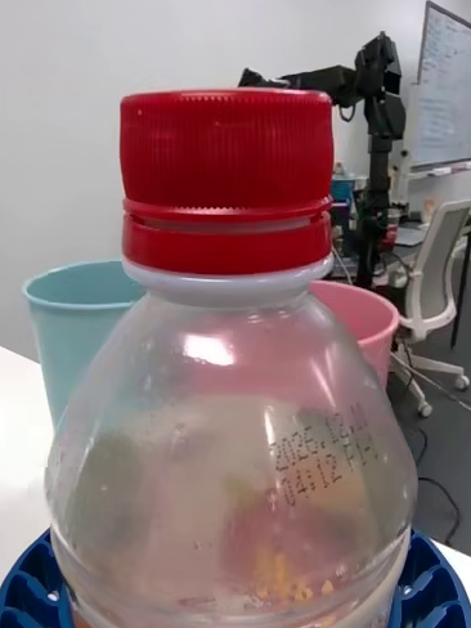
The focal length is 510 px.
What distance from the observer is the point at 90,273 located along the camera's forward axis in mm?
524

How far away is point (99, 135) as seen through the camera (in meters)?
1.72

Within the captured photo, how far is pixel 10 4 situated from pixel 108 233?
709mm

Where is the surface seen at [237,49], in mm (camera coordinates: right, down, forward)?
(7, -1102, 2173)

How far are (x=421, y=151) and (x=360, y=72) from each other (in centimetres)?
274.3

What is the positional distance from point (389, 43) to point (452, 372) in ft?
6.52

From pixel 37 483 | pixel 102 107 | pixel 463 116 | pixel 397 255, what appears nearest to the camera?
pixel 37 483

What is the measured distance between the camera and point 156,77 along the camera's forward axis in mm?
1867

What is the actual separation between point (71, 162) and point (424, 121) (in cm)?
241.4

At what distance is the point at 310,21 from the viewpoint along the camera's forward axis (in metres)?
2.54

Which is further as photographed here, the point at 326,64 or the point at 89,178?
the point at 326,64

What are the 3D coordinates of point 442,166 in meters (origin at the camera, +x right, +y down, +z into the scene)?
(1.458, -1.037, 3.649)

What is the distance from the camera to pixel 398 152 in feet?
10.23

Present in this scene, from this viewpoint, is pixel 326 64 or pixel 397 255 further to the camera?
pixel 326 64

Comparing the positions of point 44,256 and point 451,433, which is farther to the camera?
point 451,433

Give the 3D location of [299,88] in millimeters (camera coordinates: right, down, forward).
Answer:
(105, -372, 859)

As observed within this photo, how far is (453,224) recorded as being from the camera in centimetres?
212.4

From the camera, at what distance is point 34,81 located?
1507 mm

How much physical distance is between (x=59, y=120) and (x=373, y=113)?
1.12 meters

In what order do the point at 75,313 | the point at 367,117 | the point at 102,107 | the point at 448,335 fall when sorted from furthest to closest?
the point at 448,335 > the point at 102,107 > the point at 367,117 > the point at 75,313

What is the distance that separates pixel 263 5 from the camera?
224.7 centimetres

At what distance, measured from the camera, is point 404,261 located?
206.3 cm

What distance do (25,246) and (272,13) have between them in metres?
1.56
